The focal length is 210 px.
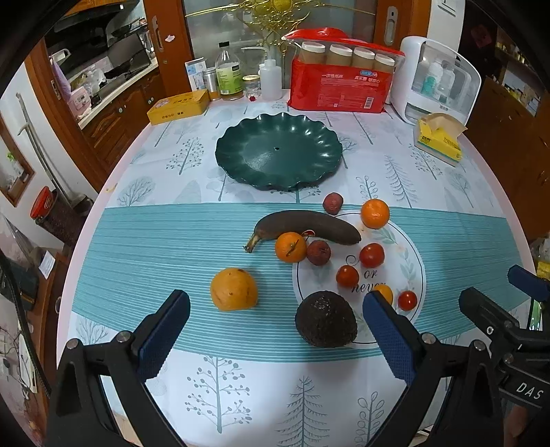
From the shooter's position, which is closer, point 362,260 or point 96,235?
point 362,260

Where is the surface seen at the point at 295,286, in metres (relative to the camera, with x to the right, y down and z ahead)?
(0.027, 0.066, 0.258)

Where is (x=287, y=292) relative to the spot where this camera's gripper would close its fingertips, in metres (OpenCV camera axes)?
(0.018, 0.038, 0.124)

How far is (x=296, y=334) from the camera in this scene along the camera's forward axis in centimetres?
22.7

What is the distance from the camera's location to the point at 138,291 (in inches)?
10.10

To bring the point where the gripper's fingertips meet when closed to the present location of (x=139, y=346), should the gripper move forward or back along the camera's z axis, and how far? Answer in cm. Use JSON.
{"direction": "back", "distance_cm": 7.0}

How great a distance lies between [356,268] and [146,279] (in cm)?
30.0

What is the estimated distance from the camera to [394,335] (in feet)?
0.234

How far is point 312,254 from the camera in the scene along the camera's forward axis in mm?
254

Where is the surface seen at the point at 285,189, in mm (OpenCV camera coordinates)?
(20, -70, 339)

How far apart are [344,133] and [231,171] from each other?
0.277 m

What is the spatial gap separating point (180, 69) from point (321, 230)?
2.288 feet

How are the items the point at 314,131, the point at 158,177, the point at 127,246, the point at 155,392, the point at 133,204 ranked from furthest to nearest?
the point at 314,131 → the point at 158,177 → the point at 133,204 → the point at 127,246 → the point at 155,392

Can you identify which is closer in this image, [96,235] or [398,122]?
[96,235]

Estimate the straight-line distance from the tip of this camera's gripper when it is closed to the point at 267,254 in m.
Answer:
0.152

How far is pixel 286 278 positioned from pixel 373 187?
0.737 feet

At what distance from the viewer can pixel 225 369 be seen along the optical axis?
0.206 meters

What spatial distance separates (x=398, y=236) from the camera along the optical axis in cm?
28.8

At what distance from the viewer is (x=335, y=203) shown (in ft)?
0.957

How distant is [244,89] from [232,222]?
0.480m

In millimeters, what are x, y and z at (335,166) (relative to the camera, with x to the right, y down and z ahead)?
(103, -111, 331)

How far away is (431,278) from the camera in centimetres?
24.9

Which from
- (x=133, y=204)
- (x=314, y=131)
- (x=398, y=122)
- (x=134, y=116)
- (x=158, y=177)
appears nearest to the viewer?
(x=133, y=204)

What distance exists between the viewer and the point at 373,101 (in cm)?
45.2

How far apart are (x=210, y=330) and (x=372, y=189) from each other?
1.095 ft

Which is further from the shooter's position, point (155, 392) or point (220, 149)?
point (220, 149)

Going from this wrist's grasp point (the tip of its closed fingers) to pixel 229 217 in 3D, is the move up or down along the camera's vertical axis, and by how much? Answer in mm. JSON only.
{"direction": "up", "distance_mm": 59}
